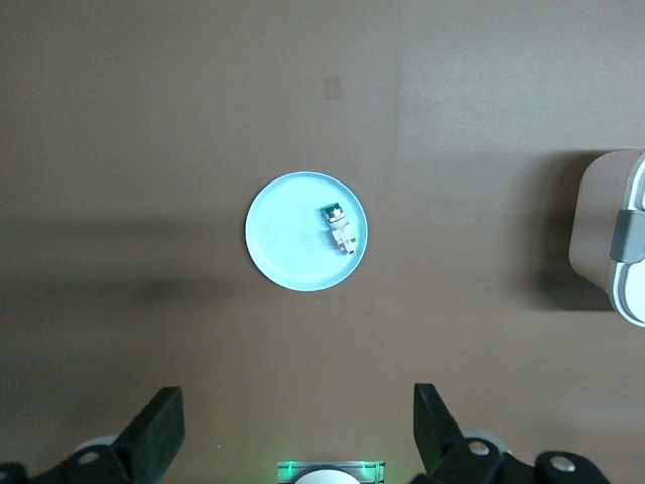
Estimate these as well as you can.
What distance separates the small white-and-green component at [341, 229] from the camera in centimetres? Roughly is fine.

57 centimetres.

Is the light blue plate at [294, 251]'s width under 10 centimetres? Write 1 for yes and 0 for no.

0

